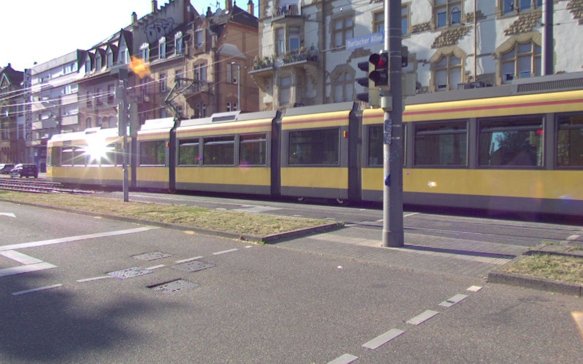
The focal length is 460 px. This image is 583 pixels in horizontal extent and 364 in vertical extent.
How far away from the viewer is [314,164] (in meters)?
15.3

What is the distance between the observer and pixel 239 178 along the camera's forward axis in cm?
1778

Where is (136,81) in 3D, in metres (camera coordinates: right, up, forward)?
(-17.04, 10.84, 50.98)

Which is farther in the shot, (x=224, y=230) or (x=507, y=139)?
(x=507, y=139)

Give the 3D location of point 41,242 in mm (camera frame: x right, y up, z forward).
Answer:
(-4816, -1121, 9104)

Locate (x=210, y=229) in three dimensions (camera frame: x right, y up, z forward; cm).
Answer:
(-163, -92, 946)

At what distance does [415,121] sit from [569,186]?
4.15 m

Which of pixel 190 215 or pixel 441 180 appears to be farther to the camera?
pixel 441 180

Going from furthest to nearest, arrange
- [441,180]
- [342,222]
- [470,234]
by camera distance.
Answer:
1. [441,180]
2. [342,222]
3. [470,234]

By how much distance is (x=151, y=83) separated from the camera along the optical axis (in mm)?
48875

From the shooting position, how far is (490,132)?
37.3ft

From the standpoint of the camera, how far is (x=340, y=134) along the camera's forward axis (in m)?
17.4

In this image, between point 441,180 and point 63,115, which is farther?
point 63,115

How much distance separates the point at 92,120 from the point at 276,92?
33586 mm

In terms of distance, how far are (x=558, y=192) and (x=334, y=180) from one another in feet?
20.8

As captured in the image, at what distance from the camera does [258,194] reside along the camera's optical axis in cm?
1709

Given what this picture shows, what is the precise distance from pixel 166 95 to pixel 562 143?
1653 inches

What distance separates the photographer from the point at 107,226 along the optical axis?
11121 millimetres

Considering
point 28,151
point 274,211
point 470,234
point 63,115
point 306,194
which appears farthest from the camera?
point 28,151

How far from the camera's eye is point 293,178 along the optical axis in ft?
51.9

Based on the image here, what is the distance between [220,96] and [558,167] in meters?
34.5

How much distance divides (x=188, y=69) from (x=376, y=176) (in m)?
34.2

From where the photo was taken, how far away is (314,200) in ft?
51.1
